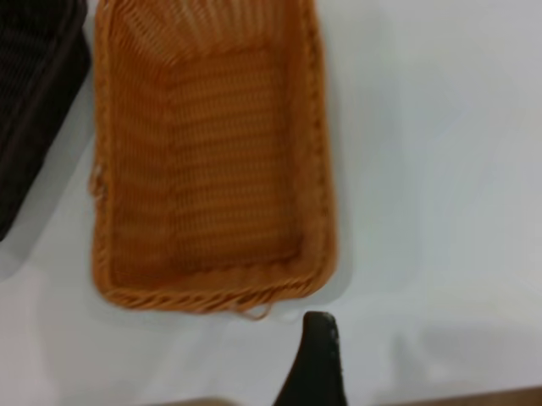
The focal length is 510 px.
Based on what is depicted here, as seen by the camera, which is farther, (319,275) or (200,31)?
(200,31)

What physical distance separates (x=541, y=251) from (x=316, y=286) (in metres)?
0.200

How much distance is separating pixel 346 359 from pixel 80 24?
1.339ft

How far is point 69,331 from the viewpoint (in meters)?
0.498

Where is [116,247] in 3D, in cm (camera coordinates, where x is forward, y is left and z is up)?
(43.0, 12.5, -3.3)

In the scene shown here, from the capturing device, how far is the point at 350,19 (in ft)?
1.688

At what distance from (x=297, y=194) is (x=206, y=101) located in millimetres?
141

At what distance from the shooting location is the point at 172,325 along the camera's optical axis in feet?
1.566

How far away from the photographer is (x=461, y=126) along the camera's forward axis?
18.31 inches

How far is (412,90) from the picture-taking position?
0.483 m

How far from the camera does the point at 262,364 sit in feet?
1.483

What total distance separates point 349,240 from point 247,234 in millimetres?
94

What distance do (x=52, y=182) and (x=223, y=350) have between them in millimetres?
253

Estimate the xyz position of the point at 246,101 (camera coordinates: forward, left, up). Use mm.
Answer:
(515, 21, 107)

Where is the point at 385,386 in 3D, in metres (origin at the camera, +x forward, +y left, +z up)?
(0.427, -0.098, -0.147)

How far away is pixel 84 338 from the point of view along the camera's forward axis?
493 mm

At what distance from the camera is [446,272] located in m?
0.437

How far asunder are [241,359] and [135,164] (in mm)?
202

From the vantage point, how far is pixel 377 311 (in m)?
0.442
